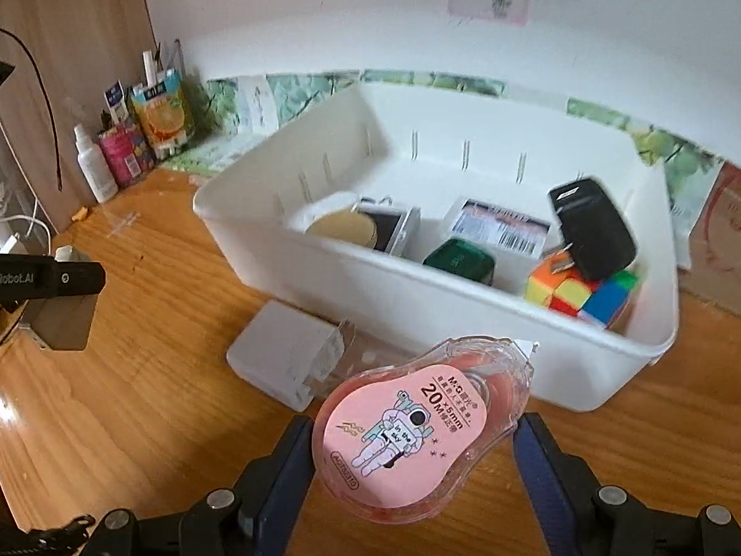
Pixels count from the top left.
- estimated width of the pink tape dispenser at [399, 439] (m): 0.042
